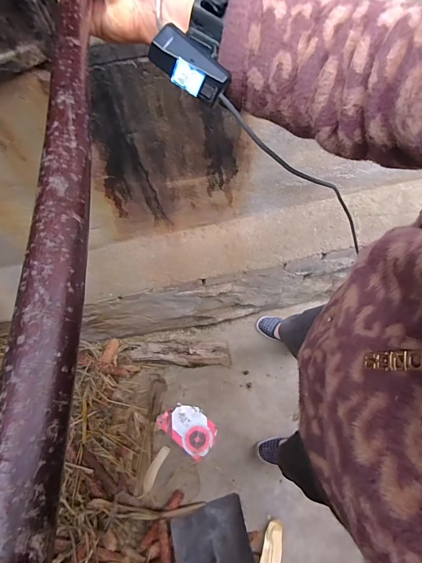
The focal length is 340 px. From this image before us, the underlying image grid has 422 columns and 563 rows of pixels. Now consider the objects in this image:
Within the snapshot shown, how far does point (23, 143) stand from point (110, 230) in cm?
27.3

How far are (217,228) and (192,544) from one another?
904 millimetres

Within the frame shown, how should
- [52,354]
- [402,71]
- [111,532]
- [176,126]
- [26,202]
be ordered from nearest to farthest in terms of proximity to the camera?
[52,354] → [402,71] → [176,126] → [26,202] → [111,532]

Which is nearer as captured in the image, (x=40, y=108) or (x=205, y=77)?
(x=205, y=77)

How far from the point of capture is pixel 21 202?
2.305 feet

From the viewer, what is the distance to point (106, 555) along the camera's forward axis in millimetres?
949

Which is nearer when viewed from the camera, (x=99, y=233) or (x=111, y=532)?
(x=99, y=233)

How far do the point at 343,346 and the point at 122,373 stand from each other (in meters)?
1.02

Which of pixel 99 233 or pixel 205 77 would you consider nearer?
pixel 205 77

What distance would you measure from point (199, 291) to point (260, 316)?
0.37m

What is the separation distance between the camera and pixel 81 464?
1.00 metres

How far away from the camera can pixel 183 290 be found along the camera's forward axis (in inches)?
38.84

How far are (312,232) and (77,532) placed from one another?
3.536 feet

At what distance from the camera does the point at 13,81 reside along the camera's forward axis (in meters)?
0.51

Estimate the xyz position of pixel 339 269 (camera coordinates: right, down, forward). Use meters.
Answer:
(0.399, -0.035, 1.038)

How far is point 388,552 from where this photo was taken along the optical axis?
175 mm

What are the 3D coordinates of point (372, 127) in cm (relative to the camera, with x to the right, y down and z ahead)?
(12.8, -12.1, 27.0)

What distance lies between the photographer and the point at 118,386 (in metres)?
1.16

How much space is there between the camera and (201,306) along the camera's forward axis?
1091mm

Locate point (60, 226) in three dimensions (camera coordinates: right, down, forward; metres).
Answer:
(-0.076, -0.027, 0.176)

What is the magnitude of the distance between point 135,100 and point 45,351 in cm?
53.5

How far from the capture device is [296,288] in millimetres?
1126

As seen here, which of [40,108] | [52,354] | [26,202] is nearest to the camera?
[52,354]
